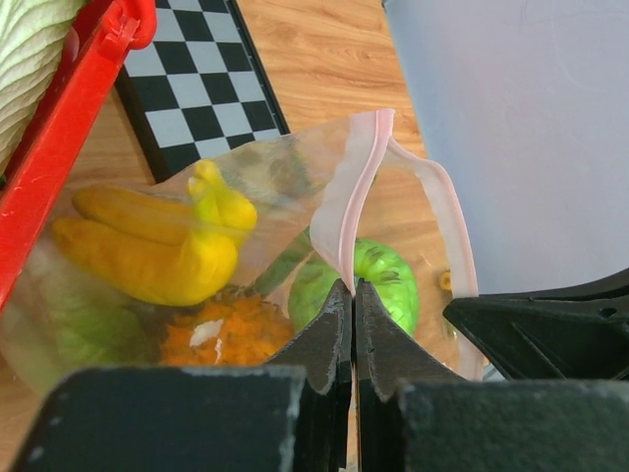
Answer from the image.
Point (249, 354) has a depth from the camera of 0.227 m.
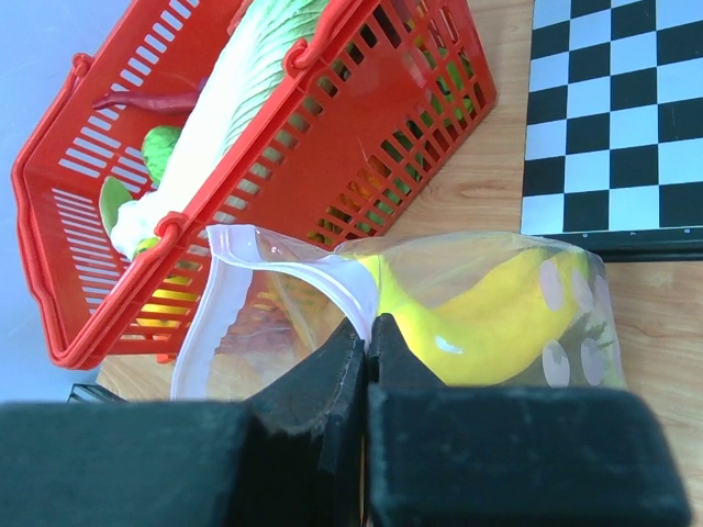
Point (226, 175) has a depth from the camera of 0.332 m.
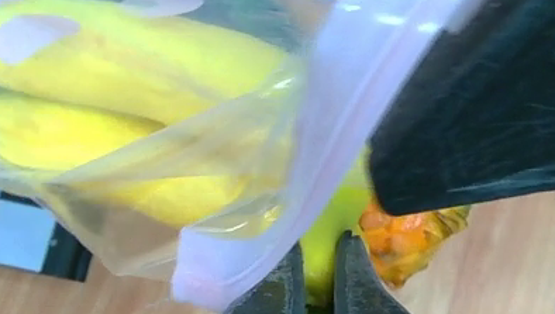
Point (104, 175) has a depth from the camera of 0.158 m.
